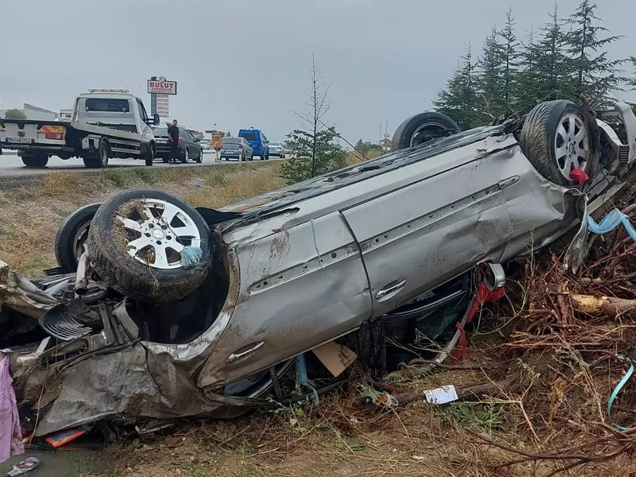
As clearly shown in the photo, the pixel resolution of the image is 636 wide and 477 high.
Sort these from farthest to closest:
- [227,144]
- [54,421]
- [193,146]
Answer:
[227,144]
[193,146]
[54,421]

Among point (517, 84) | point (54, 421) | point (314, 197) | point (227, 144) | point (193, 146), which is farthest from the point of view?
point (227, 144)

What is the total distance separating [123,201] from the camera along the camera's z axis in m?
3.24

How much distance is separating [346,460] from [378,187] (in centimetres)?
165

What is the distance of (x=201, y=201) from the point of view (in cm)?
1250

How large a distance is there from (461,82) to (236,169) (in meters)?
8.20

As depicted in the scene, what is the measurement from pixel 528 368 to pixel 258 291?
1.81 metres

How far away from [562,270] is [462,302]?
75 cm

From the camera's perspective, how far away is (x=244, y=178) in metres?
18.0

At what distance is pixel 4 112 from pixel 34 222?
41.7ft

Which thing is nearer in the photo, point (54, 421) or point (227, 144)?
point (54, 421)

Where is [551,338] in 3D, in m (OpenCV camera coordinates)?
(1.52, 0.65, 3.86)

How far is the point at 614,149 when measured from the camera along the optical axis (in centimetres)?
487

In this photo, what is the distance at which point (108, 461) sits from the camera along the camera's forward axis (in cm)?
337

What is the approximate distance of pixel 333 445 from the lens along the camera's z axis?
11.5 feet

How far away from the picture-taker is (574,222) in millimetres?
4637

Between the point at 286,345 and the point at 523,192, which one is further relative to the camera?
the point at 523,192

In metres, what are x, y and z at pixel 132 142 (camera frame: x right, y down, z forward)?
(-4.57, -2.36, 14.97)

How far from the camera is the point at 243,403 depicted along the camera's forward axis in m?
3.53

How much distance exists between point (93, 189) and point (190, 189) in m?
3.37

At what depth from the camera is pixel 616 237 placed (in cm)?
477

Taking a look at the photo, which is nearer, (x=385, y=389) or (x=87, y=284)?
(x=87, y=284)

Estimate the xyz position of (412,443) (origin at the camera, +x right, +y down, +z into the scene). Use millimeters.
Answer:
(551, 1193, 3464)
